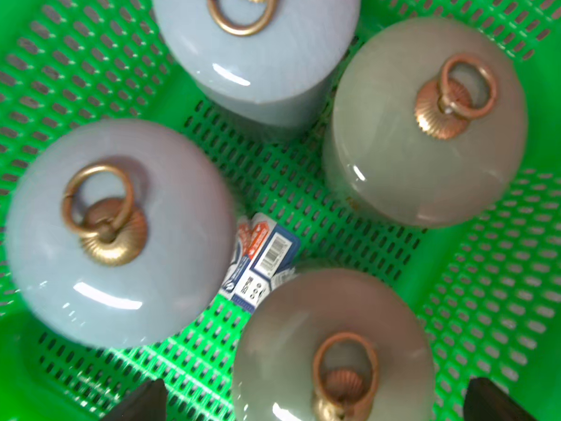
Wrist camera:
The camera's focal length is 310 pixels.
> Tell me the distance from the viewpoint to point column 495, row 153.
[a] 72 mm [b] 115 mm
b
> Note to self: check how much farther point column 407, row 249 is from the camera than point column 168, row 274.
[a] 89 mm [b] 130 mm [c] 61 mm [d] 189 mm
a
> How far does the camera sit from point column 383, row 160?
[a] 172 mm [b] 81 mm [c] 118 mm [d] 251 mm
c
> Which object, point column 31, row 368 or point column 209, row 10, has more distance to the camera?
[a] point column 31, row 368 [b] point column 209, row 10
a
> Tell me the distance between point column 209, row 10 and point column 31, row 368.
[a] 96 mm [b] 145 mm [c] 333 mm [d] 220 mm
d
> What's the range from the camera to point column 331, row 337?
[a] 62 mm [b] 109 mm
b
